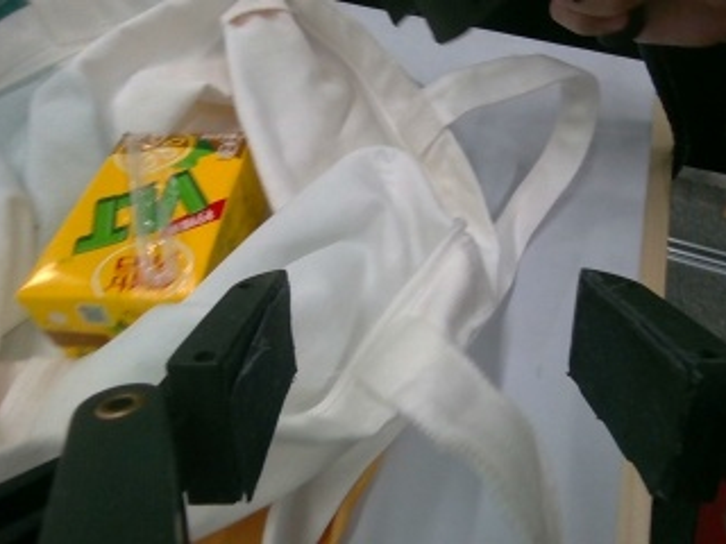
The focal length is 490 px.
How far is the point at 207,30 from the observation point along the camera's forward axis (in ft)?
0.929

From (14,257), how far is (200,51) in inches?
5.92

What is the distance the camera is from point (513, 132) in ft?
1.062

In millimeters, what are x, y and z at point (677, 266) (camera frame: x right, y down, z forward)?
(756, -13, 1142)

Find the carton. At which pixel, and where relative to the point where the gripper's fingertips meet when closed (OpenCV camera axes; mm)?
(148, 234), offset (-99, -22, 83)

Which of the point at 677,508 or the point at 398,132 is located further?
the point at 398,132

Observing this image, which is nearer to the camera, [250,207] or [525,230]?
[250,207]

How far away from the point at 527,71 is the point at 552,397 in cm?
19.7

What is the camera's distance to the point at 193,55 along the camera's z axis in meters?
0.283

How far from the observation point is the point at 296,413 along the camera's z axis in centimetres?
13.2

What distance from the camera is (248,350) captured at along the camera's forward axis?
3.12 inches

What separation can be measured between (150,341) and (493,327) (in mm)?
144

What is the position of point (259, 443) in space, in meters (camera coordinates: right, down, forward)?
(-0.017, 0.028, 0.081)

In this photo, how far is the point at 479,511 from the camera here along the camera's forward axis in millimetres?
172

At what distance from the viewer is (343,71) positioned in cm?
27.5

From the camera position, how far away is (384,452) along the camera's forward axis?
0.185 m

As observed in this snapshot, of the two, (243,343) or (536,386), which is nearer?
(243,343)

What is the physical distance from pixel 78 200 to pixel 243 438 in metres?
0.179
